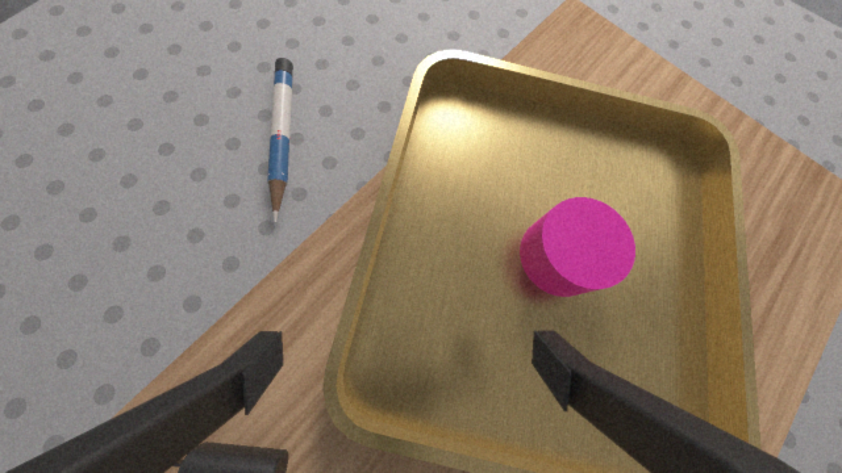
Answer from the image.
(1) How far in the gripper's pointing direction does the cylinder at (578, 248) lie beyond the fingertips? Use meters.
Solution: 0.059 m
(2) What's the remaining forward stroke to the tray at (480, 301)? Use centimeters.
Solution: 7.8 cm
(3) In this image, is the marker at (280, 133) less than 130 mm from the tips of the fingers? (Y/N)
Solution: N
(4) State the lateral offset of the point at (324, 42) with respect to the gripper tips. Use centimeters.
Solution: 6.9 cm to the left
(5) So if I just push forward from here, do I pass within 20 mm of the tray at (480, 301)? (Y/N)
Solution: N
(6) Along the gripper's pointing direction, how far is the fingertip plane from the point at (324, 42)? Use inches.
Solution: 6.6 in
